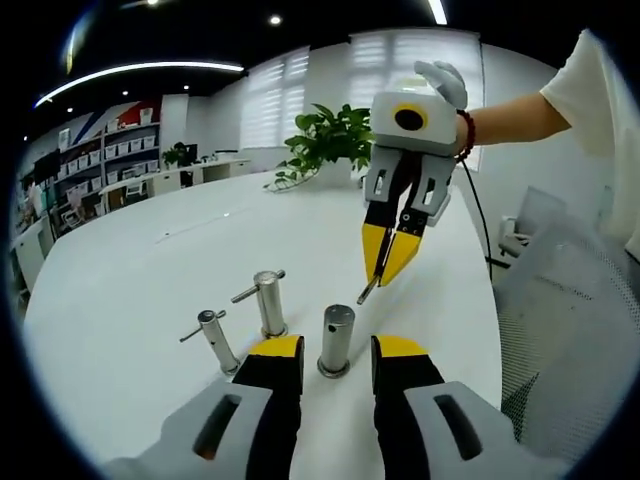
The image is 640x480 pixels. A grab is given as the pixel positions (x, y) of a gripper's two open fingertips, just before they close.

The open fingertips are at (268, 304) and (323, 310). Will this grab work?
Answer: No

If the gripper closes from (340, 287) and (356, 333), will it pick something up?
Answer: No

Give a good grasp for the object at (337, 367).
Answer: [[302, 341], [368, 341]]

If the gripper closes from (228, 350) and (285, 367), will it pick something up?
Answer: No

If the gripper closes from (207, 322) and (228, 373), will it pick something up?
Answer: Yes

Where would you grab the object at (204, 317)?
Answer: [[193, 338], [239, 357]]

